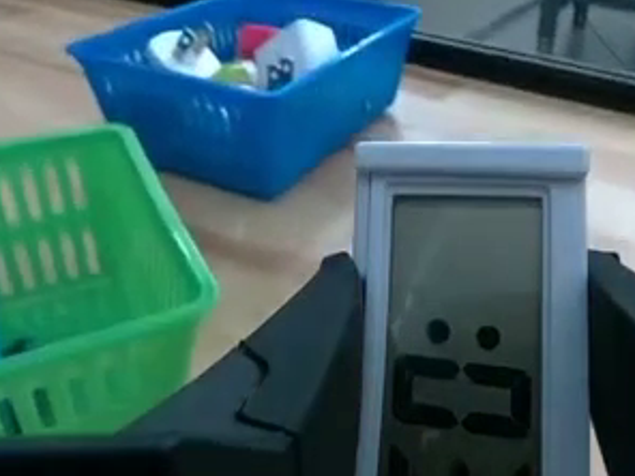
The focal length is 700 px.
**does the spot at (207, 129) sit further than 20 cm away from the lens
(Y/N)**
Y.

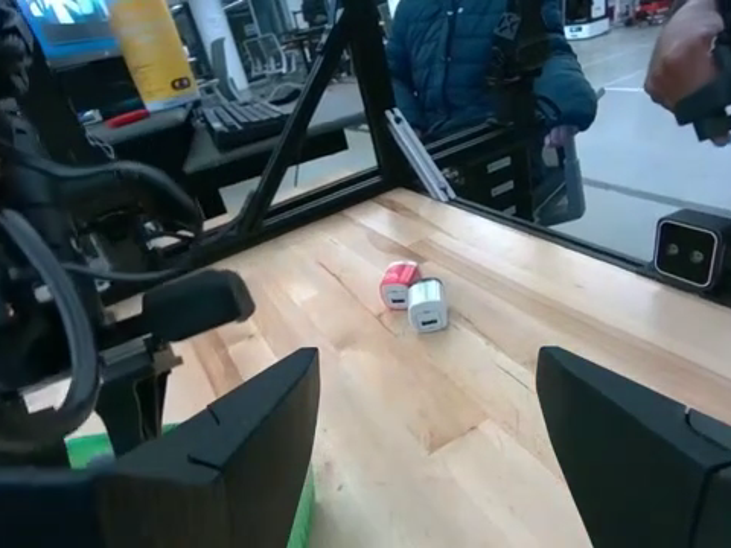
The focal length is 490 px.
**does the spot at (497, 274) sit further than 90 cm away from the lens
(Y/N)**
N.

